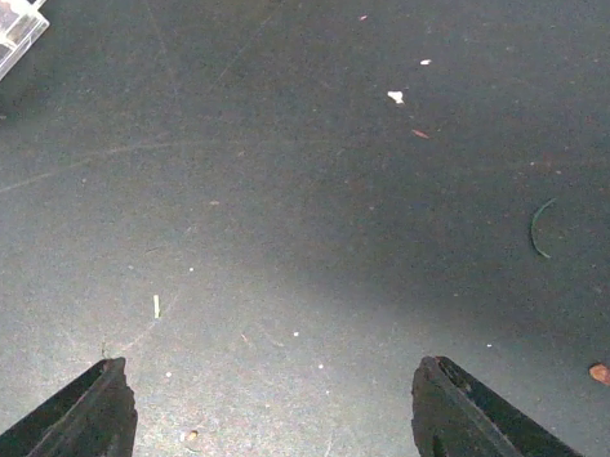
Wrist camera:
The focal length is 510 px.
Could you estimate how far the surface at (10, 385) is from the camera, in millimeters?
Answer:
Depth: 210 millimeters.
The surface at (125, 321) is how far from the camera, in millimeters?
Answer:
207 millimeters or so.
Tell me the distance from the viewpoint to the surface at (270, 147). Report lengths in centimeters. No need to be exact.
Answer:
Maybe 21 centimeters.
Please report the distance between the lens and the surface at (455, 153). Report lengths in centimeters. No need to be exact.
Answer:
Approximately 20 centimeters.
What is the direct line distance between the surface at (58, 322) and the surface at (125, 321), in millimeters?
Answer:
It comes to 31 millimeters.
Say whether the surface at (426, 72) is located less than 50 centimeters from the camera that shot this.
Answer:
yes
